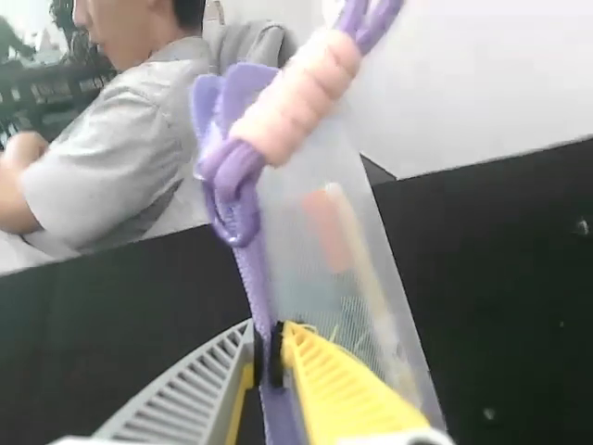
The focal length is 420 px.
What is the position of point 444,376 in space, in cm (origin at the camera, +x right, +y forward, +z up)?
(10.3, 27.7, -10.4)

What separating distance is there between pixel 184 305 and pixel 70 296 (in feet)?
0.369

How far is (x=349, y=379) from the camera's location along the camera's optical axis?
0.311 feet

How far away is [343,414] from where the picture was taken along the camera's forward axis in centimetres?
8.3

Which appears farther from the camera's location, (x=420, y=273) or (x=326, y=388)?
(x=420, y=273)

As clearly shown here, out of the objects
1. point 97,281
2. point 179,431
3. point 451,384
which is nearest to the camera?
point 179,431

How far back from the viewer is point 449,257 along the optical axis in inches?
14.52

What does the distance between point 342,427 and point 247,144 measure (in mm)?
64

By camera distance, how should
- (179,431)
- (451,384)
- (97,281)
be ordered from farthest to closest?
(97,281), (451,384), (179,431)

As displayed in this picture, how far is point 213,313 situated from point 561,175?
15.35 inches

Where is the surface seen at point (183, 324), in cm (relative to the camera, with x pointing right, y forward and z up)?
(-8.3, 34.0, -8.6)

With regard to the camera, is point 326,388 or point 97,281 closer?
point 326,388

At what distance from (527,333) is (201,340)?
9.29 inches

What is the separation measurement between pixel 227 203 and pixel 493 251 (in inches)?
12.85

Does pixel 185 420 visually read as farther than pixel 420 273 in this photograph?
No

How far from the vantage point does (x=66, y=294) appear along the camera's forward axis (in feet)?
1.270

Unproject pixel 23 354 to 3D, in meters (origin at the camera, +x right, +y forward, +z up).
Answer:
(-0.209, 0.335, -0.108)

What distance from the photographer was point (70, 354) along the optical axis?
1.082 feet

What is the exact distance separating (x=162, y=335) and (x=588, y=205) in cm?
40.9

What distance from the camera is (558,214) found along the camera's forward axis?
1.312ft

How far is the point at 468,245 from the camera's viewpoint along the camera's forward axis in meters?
0.379

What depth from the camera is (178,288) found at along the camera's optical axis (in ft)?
1.232

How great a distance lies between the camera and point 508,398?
0.260 metres
